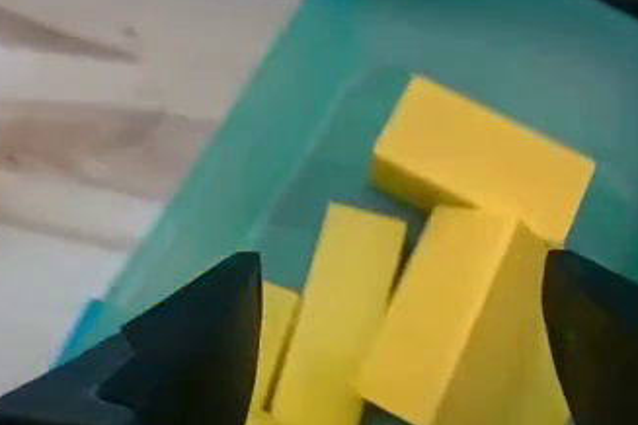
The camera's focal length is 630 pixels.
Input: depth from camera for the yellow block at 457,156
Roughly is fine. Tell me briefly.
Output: The distance from the camera to the yellow block at 457,156 is 18 centimeters.
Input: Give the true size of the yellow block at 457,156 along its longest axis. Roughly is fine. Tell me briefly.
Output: The real-world length of the yellow block at 457,156 comes to approximately 6 centimeters.
